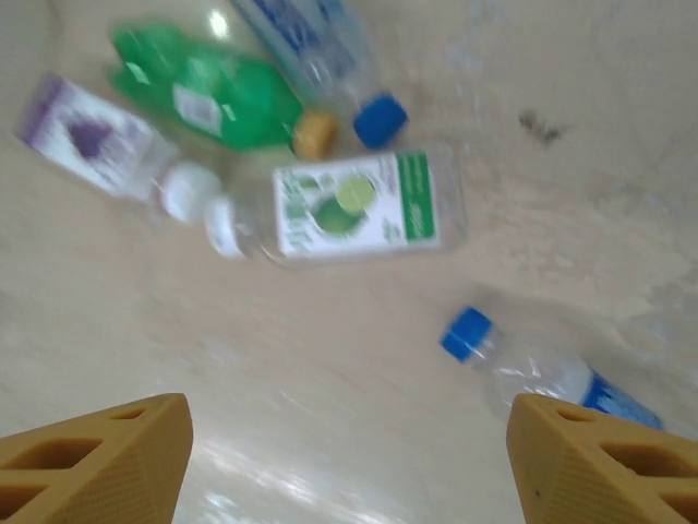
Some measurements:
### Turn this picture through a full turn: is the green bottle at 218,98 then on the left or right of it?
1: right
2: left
2

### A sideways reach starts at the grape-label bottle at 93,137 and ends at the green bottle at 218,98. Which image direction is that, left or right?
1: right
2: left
1

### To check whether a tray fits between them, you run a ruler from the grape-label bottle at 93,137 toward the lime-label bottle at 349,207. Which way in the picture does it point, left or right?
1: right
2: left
1

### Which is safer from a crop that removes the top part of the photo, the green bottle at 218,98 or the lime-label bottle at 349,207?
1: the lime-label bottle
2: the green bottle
1

